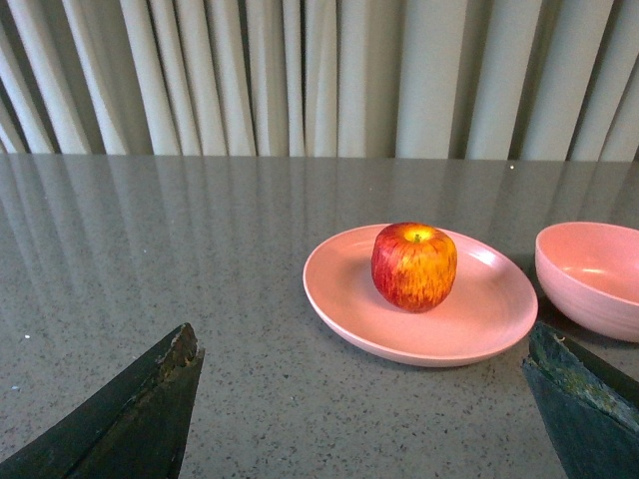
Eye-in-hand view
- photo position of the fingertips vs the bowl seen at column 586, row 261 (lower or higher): lower
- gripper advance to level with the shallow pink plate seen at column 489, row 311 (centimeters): 18.5
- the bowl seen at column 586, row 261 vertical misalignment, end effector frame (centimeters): 13.4 down
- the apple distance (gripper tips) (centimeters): 21.3
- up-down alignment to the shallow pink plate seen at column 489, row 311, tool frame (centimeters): 14.8 down
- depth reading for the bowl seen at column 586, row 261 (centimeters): 37.9
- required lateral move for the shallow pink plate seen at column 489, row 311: right
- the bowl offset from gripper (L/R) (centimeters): 24.9 to the right
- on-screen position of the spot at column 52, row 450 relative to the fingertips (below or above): below
